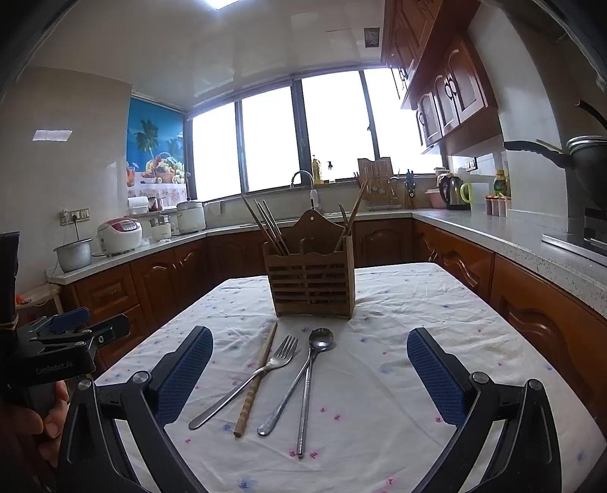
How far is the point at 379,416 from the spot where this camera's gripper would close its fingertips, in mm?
139

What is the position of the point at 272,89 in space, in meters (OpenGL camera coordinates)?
(-0.368, 1.745, -1.900)

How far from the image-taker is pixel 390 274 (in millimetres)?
558

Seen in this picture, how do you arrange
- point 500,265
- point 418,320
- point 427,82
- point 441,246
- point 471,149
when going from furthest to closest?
point 471,149 > point 427,82 > point 441,246 > point 500,265 > point 418,320

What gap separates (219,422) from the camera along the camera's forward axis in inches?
7.29

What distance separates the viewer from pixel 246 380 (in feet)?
0.831

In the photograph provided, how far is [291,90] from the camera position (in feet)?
6.139

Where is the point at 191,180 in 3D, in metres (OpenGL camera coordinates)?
(-1.315, 0.896, -2.290)

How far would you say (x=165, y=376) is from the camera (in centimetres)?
6.6

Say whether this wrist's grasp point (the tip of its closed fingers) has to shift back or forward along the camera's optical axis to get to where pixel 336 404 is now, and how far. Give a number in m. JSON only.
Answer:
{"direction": "forward", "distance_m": 0.077}

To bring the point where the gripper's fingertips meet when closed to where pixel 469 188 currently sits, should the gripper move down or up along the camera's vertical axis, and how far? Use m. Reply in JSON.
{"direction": "up", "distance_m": 0.399}

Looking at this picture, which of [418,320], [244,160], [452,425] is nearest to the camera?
[452,425]

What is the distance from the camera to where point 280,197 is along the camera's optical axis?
2010mm

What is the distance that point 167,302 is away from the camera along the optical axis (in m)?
1.203

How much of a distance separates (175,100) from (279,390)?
9.157 ft

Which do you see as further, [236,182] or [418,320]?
[236,182]

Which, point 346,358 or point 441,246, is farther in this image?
point 441,246

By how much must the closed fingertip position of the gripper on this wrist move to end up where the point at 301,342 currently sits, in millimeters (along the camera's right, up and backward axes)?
(-11, -85, -202)

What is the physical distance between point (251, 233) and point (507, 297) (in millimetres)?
1442

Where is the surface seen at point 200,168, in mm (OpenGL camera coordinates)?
(-1215, 1036, -2285)

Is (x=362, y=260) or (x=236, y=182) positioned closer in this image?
(x=362, y=260)

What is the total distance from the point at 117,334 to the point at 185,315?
357 mm

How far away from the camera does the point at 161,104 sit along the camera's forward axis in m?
1.686

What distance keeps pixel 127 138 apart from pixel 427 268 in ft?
7.647

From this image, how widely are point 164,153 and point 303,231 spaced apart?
2.297 meters

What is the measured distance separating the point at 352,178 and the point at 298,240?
1.737m

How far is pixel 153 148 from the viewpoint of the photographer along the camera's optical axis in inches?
67.38
